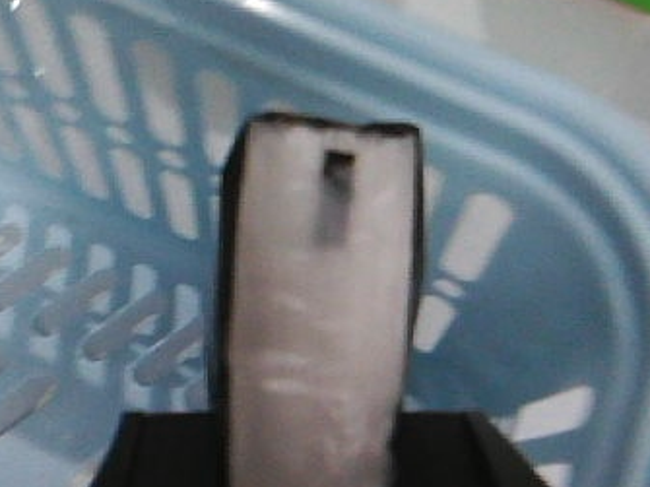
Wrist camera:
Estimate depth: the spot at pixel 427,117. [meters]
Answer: 0.223 meters
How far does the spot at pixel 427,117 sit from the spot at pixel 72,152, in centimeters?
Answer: 16.8 centimeters
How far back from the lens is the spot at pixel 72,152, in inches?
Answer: 13.6 inches
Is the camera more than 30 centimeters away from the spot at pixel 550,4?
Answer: yes
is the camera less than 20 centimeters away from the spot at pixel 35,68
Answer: no
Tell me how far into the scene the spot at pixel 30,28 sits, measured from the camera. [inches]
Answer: 10.7 inches
